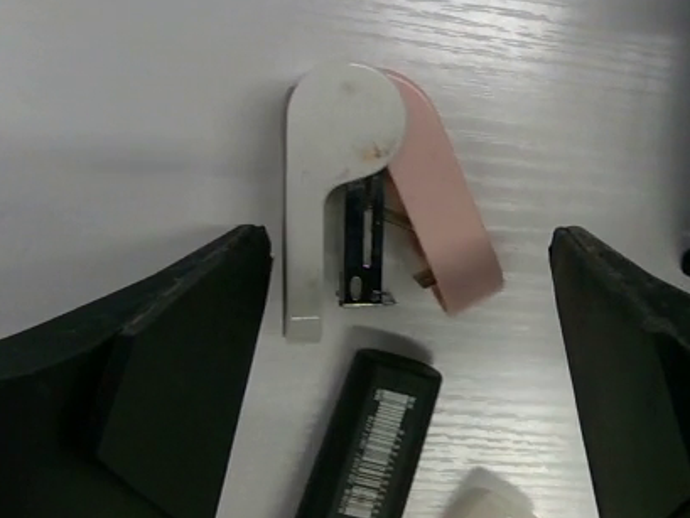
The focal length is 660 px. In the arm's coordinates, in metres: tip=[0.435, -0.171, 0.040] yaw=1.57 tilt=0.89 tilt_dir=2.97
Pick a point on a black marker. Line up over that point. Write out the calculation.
Black marker: at (365, 459)
Going straight down, the gripper lands at: (393, 229)
Gap right in the picture ≈ -0.008 m
Gap up in the picture ≈ -0.055 m
Picture right, in the arm's axes = (cos(yaw), sin(yaw)) = (cos(1.57), sin(1.57)) = (0.001, 1.000)
Picture up, in the arm's axes = (-sin(yaw), cos(yaw)) = (-1.000, 0.001)
Move = gap right × picture right + gap up × picture up = -0.008 × (0.001, 1.000) + (-0.055) × (-1.000, 0.001) = (0.055, -0.008) m
New position = tip + move = (0.435, -0.171) + (0.055, -0.008) = (0.490, -0.179) m
Length of the move = √(0.055² + (-0.008)²) = 0.056 m
Lined up before moving (within 0.02 m)? 0.056 ≥ 0.02, so no
